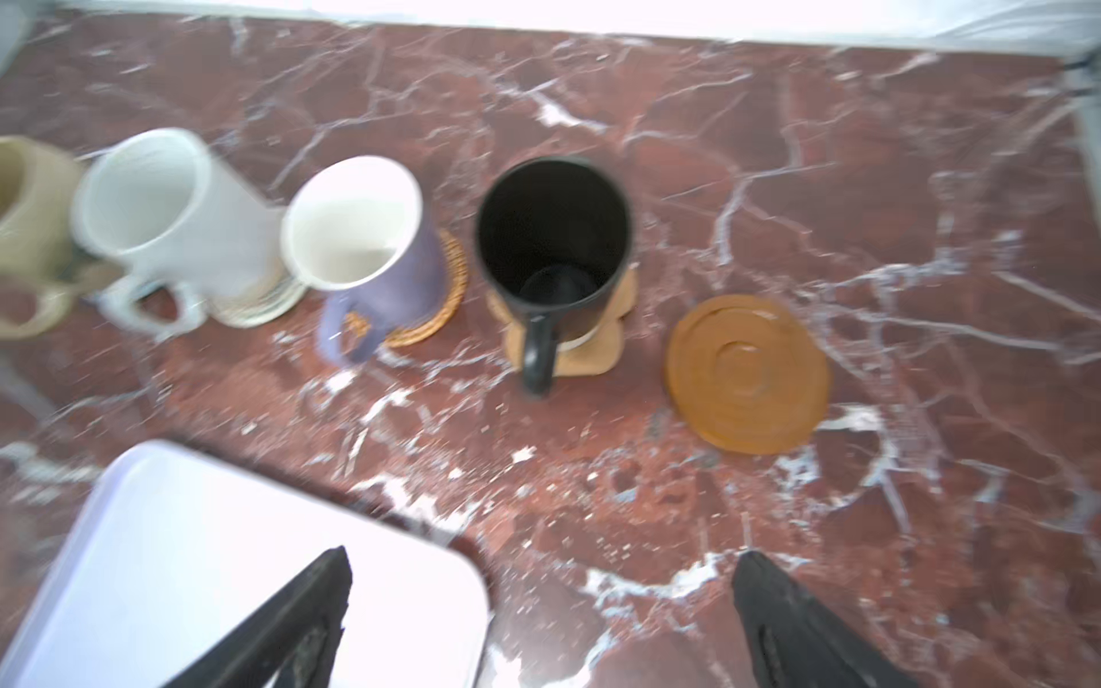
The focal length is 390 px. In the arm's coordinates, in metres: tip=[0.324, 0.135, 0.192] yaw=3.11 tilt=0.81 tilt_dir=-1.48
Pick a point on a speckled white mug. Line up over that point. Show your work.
Speckled white mug: pixel (155, 202)
Where the gripper would land: (562, 516)
Error right in the picture ≈ -0.299 m
Error up in the picture ≈ 0.209 m
Picture right, in the arm's axes = (cos(yaw), sin(yaw)) = (cos(3.11), sin(3.11)) = (-1.000, 0.032)
Picture up, in the arm's axes = (-sin(yaw), cos(yaw)) = (-0.032, -1.000)
Move = error right * picture right + error up * picture up = -0.299 * (-1.000, 0.032) + 0.209 * (-0.032, -1.000) = (0.292, -0.219) m
Goal = tip + move = (0.324, 0.135) + (0.292, -0.219) = (0.616, -0.084) m
Length of the move = sqrt(0.292^2 + (-0.219)^2) = 0.365 m
Already lined up (within 0.02 m)? 0.365 >= 0.02, so no
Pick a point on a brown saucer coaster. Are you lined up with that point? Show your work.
Brown saucer coaster: pixel (747, 371)
Where the gripper would land: (562, 516)
Error right in the picture ≈ 0.132 m
Error up in the picture ≈ 0.089 m
Picture right, in the arm's axes = (cos(yaw), sin(yaw)) = (cos(3.11), sin(3.11)) = (-1.000, 0.032)
Picture up, in the arm's axes = (-sin(yaw), cos(yaw)) = (-0.032, -1.000)
Move = error right * picture right + error up * picture up = 0.132 * (-1.000, 0.032) + 0.089 * (-0.032, -1.000) = (-0.135, -0.085) m
Goal = tip + move = (0.324, 0.135) + (-0.135, -0.085) = (0.189, 0.050) m
Length of the move = sqrt((-0.135)^2 + (-0.085)^2) = 0.160 m
Lined up (within 0.02 m)? 0.160 >= 0.02, so no
